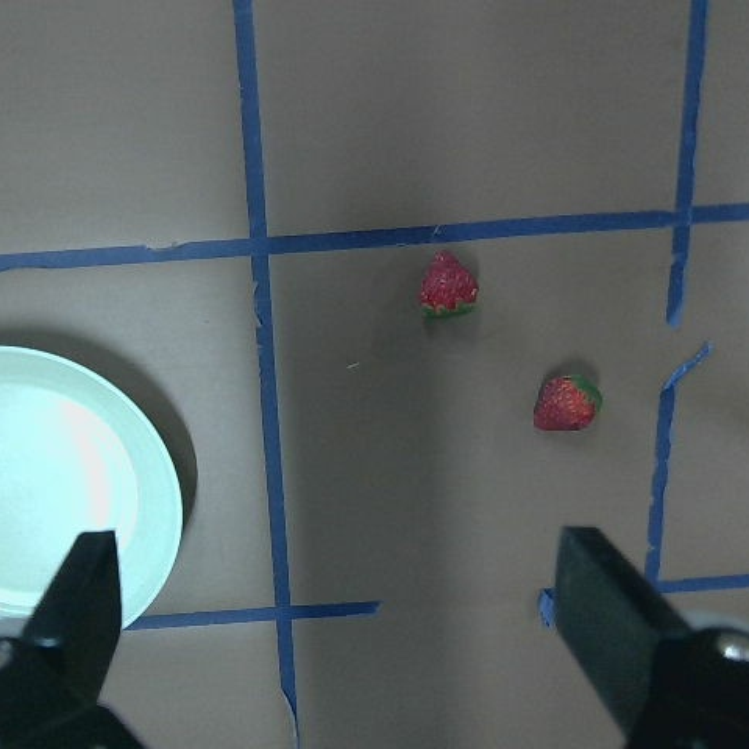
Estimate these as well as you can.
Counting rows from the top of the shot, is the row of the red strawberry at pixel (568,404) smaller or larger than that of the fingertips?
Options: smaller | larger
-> smaller
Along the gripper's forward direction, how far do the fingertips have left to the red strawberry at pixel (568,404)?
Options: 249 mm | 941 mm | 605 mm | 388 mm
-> 249 mm
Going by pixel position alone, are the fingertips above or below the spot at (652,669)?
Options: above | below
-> above
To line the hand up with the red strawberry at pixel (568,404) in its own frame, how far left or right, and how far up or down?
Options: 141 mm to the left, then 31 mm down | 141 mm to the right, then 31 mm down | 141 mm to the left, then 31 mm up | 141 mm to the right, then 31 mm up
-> 141 mm to the right, then 31 mm down
